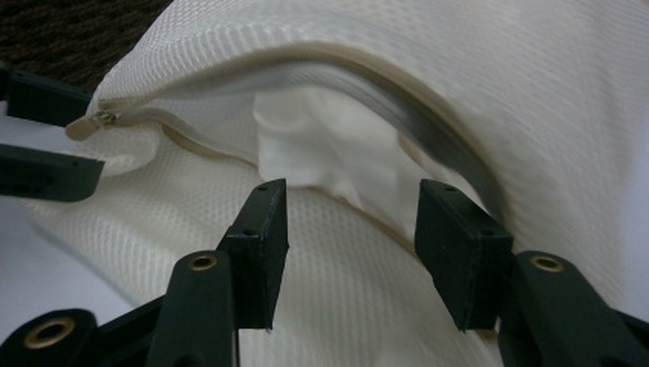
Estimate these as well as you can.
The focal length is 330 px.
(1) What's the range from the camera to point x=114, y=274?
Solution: Approximately 6.1 in.
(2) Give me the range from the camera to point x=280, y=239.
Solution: Roughly 3.6 in.
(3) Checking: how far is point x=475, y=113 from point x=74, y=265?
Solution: Close to 7.4 in.
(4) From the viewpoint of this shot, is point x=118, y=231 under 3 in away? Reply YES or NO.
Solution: NO
